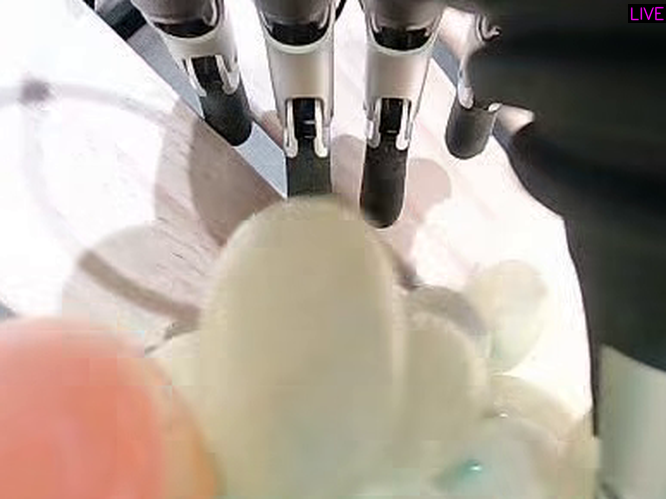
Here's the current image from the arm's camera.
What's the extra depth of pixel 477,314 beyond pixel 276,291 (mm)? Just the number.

73

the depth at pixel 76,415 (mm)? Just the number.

84

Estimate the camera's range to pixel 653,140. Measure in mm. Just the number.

48

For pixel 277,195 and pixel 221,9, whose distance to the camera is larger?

pixel 277,195

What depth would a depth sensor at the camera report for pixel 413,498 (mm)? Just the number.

90

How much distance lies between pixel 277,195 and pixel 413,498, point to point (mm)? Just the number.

87

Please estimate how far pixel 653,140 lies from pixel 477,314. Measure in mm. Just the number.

119

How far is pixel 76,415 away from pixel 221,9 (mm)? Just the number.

86

